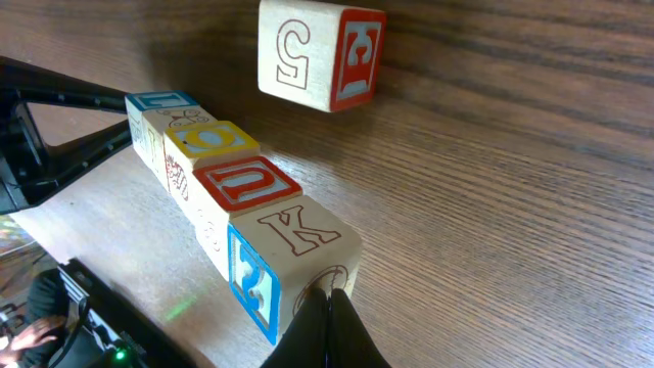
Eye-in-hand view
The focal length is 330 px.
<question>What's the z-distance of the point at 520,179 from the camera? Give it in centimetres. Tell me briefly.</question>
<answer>The point at 520,179 lies at roughly 10.6 centimetres from the camera.</answer>
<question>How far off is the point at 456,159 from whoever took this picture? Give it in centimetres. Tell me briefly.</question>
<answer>The z-distance from the camera to the point at 456,159 is 11.6 centimetres.</answer>
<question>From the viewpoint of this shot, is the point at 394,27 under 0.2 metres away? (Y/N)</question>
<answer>Y</answer>
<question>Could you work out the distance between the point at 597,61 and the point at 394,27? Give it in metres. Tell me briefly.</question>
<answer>A string stretched from the point at 597,61 to the point at 394,27 would measure 0.058 metres.</answer>
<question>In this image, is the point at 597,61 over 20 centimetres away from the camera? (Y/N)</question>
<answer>N</answer>
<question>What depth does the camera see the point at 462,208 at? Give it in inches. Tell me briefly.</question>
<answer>The point at 462,208 appears at a camera distance of 4.8 inches.</answer>
